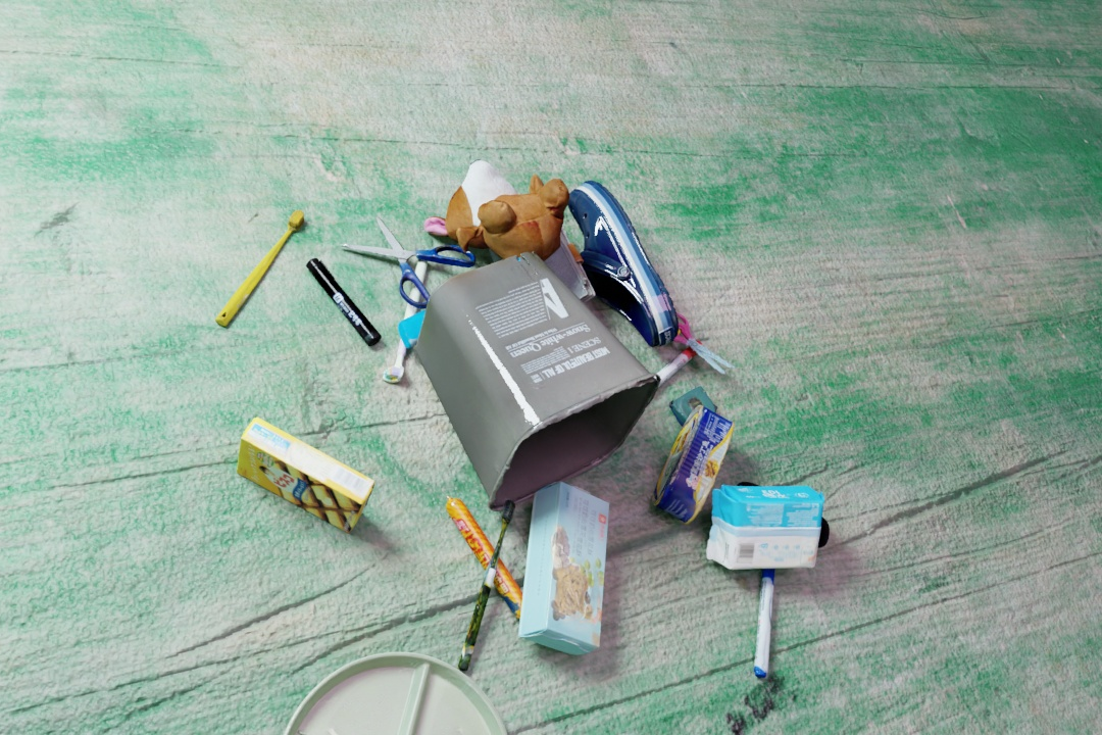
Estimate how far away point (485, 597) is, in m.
0.990
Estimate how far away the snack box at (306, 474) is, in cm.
97.1
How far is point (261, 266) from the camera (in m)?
1.111
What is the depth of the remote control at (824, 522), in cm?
117.3
